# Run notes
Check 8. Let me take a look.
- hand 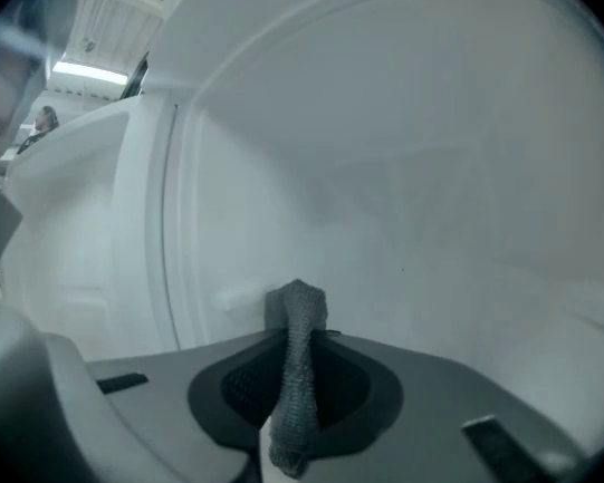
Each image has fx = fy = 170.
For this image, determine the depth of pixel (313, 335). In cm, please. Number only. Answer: 9.1
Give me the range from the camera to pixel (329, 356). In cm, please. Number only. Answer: 7.3
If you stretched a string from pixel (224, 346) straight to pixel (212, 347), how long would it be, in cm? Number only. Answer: 0.5
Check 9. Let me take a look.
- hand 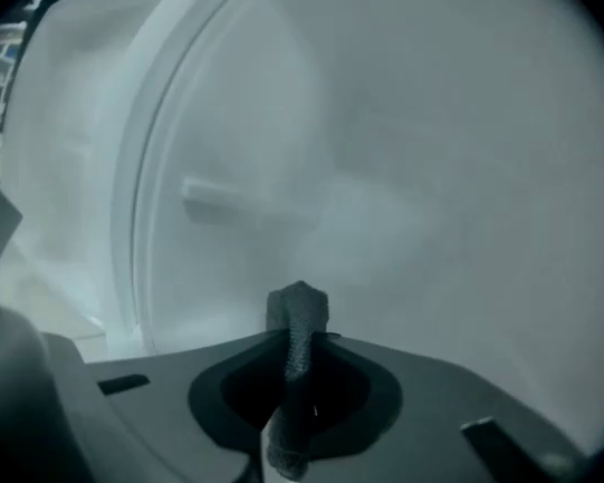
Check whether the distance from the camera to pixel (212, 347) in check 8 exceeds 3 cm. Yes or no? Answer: yes
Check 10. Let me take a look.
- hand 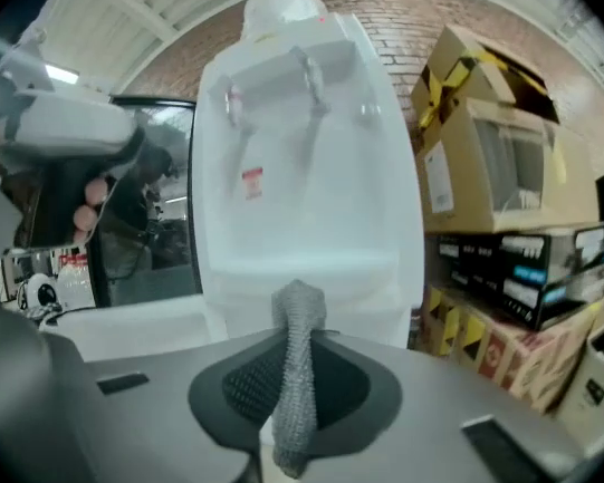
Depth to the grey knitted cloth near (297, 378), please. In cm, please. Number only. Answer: 7.9
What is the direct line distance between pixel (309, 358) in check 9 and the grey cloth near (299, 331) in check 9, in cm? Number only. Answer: 1.7
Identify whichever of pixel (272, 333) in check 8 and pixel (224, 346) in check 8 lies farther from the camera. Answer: pixel (272, 333) in check 8
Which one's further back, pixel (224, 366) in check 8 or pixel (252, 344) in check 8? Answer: pixel (252, 344) in check 8
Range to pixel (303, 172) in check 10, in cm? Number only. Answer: 21.3
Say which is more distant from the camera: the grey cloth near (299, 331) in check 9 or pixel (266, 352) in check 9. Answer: grey cloth near (299, 331) in check 9
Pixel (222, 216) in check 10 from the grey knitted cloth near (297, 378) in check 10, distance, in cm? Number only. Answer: 23.0
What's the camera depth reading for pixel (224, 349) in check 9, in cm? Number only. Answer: 6.5
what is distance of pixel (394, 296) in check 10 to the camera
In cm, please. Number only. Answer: 16.4
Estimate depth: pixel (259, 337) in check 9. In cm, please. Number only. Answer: 8.1
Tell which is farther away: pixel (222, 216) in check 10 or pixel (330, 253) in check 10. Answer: pixel (222, 216) in check 10
